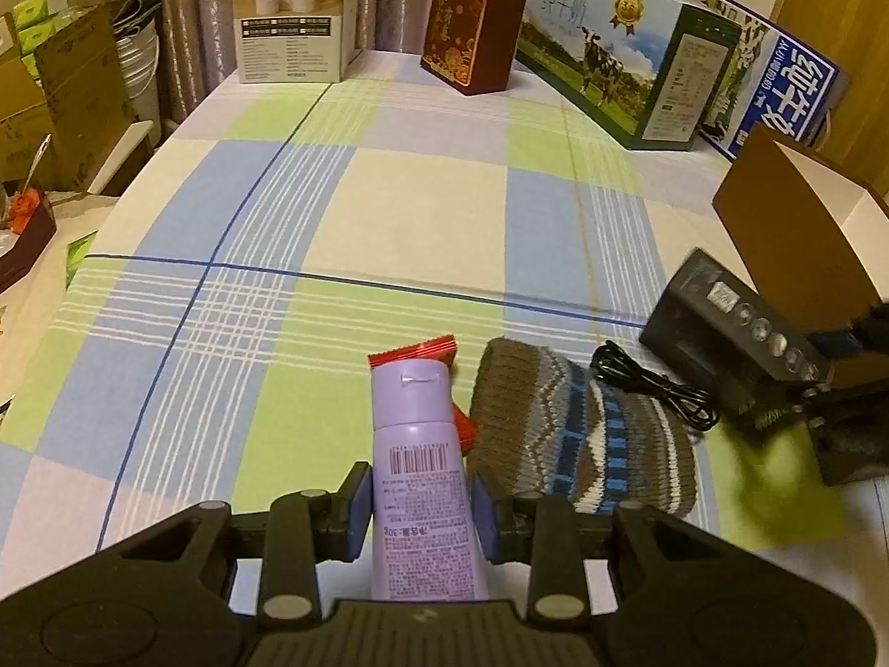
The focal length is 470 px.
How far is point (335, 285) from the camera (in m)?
0.317
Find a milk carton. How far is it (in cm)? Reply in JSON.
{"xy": [618, 66], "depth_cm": 43.0}
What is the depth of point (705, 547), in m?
0.071
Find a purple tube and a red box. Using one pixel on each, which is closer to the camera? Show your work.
Purple tube: pixel (418, 459), depth ≈ 14.2 cm
Red box: pixel (468, 35), depth ≈ 43.7 cm
Compare the depths: 14.2 < 43.7
Closer to the camera: purple tube
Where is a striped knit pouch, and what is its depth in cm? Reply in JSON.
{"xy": [574, 427], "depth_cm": 23.9}
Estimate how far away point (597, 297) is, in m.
0.337
